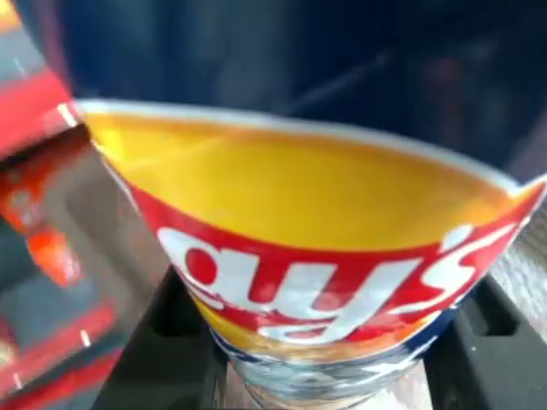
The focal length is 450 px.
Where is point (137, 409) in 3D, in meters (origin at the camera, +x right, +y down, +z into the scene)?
(-0.022, 0.033, 0.071)

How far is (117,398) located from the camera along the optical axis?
7.3 centimetres

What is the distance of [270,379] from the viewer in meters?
0.085

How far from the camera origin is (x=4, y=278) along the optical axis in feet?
2.114

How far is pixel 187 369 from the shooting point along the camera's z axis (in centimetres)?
7.8

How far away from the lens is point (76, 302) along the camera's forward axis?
633mm

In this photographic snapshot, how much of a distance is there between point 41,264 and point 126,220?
29.4cm

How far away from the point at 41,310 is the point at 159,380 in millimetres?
640

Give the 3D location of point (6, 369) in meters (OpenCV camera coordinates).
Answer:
(-0.355, 0.219, 0.591)

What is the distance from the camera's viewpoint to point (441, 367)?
0.279 ft

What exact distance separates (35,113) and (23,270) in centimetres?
37.1

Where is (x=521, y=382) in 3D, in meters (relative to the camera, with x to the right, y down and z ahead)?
(0.041, 0.030, 0.072)

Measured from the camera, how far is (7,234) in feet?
2.221

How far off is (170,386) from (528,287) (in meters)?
0.399

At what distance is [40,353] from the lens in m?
0.600

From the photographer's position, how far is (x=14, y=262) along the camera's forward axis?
65.7cm
